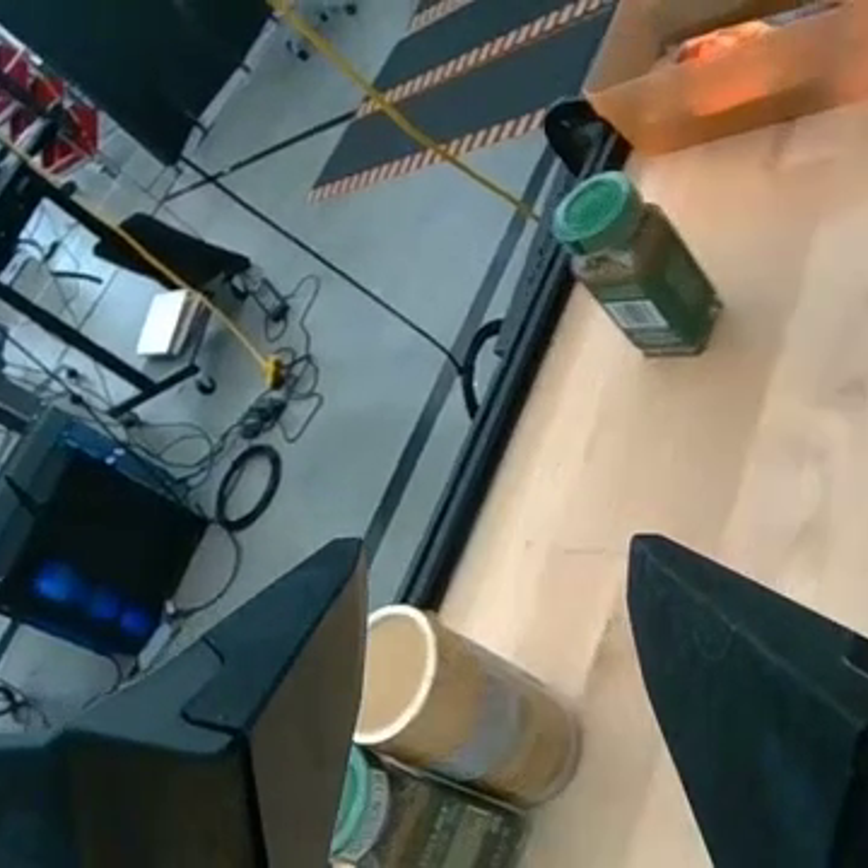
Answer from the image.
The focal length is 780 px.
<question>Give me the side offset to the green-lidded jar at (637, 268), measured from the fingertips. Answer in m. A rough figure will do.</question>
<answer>Right by 0.10 metres.</answer>
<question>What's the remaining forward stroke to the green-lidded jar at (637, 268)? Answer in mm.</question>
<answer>309 millimetres.</answer>
